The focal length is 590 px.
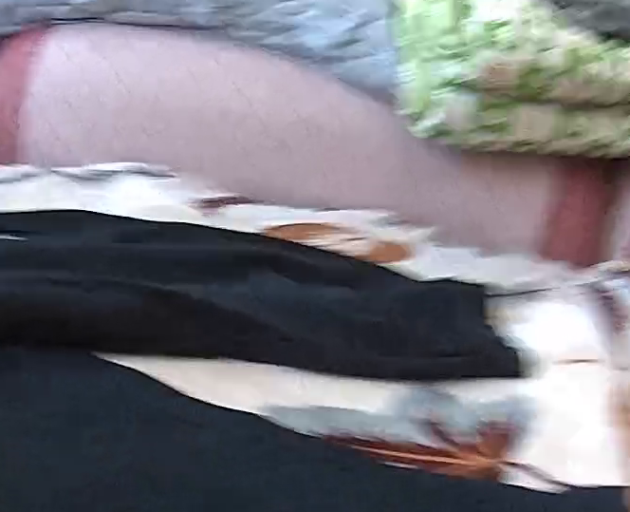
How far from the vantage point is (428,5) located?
1.826 feet

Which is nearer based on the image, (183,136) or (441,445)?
(441,445)

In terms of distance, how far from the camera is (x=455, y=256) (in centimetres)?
56.3

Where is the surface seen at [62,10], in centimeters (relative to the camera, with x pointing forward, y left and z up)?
(63.3, 29.6, 32.0)

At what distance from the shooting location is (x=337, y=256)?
1.362 ft

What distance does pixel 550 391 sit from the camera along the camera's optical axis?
12.25 inches

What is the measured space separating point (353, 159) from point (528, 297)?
263 mm

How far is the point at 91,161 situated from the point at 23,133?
99mm

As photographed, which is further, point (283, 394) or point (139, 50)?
point (139, 50)

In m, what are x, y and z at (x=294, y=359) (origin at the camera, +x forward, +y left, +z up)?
(0.304, 0.011, -0.054)

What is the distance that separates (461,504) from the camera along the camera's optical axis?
0.212 m

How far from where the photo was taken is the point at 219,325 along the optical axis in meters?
0.290

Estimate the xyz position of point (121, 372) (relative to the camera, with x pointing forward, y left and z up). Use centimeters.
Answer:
(25.4, 8.8, -5.1)

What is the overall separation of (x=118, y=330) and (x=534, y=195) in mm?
537

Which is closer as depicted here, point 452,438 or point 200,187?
point 452,438

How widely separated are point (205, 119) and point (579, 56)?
405 mm

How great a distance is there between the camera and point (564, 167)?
0.664 m

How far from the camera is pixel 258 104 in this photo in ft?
2.095

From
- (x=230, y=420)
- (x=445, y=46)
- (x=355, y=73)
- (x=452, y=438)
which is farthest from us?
(x=355, y=73)

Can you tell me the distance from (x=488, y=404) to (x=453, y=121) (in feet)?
1.169

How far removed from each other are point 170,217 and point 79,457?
11.92 inches

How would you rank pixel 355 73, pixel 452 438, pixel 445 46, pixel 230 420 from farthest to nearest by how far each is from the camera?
pixel 355 73, pixel 445 46, pixel 452 438, pixel 230 420

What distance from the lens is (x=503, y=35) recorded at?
20.76 inches
